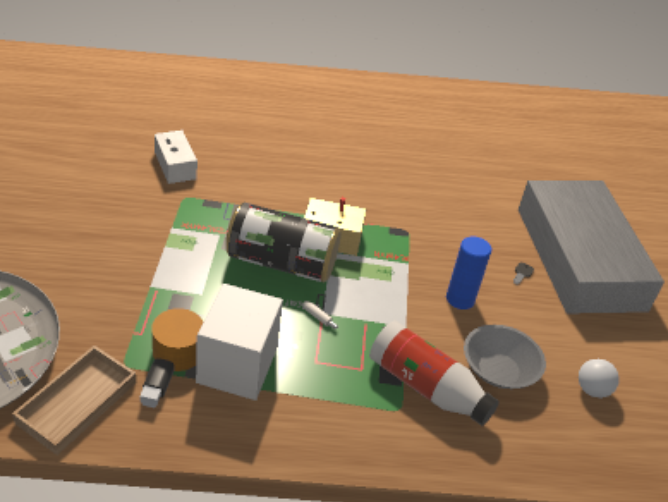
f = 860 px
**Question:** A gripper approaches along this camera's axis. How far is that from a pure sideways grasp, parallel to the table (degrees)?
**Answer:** Approx. 42 deg

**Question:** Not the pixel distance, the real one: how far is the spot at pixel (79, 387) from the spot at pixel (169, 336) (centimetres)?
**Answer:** Approx. 10.2 cm

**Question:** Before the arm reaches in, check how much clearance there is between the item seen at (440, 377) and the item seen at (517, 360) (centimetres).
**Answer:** Approx. 1.0 cm

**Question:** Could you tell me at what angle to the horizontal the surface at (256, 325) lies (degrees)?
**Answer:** Approx. 0 deg

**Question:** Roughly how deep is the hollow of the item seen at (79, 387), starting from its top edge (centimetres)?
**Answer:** Approx. 1.3 cm

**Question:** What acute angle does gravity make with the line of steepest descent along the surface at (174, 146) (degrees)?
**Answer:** Approx. 88 deg

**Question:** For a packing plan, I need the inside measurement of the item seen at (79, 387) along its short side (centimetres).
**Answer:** Approx. 5.2 cm

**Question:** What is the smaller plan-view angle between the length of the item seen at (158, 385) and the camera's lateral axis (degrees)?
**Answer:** Approx. 80 deg

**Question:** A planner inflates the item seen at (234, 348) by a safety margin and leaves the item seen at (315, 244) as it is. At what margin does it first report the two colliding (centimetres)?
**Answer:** Approx. 9.4 cm

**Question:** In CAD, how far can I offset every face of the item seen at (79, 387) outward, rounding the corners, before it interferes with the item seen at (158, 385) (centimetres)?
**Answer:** Approx. 1.1 cm

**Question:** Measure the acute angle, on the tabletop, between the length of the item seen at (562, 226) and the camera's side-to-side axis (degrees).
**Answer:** Approx. 82 deg

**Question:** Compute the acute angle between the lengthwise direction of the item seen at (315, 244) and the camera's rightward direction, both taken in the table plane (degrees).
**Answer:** Approx. 15 deg

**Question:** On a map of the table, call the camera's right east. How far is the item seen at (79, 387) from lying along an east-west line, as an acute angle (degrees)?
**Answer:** Approx. 58 deg

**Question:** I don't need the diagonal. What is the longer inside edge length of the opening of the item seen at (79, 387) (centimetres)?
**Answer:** Approx. 10.3 cm

